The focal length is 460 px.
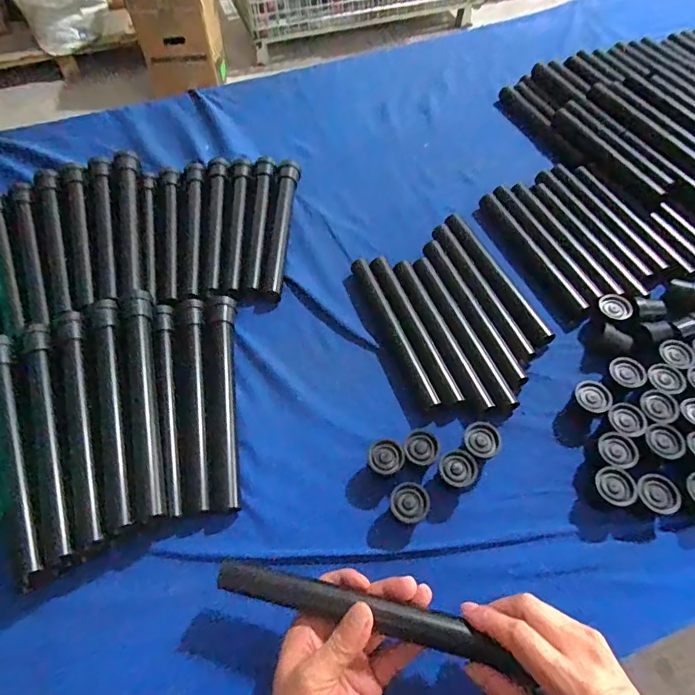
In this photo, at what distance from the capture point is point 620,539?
415 mm

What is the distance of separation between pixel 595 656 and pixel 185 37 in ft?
7.03

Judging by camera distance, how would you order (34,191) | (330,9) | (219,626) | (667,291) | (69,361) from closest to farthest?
(219,626), (69,361), (667,291), (34,191), (330,9)

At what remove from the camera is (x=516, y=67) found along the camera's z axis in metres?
0.82

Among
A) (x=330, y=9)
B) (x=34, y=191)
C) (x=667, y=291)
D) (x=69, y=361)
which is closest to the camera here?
(x=69, y=361)

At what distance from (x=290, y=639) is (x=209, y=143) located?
0.70 meters

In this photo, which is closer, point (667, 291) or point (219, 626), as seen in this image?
point (219, 626)

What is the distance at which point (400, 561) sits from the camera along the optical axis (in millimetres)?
415

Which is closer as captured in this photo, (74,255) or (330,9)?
(74,255)

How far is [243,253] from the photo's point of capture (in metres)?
0.60

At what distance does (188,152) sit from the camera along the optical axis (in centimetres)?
72.5

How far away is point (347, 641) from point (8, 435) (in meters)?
0.36

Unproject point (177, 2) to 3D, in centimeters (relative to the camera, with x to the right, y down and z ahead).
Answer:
(-61.6, -124.4, 165.0)

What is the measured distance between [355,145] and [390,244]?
227mm

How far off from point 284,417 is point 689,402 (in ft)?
1.34

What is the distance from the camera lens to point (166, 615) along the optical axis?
39.2 centimetres

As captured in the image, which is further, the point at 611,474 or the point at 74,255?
the point at 74,255

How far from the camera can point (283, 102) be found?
0.80 meters

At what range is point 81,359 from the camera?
48.0 centimetres

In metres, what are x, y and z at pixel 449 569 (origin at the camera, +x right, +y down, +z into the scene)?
(0.092, 0.200, 0.412)

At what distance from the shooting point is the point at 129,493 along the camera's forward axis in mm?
415

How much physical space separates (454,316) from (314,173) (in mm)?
333

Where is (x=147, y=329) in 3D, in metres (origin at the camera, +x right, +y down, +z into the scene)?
(-0.216, -0.019, 0.495)
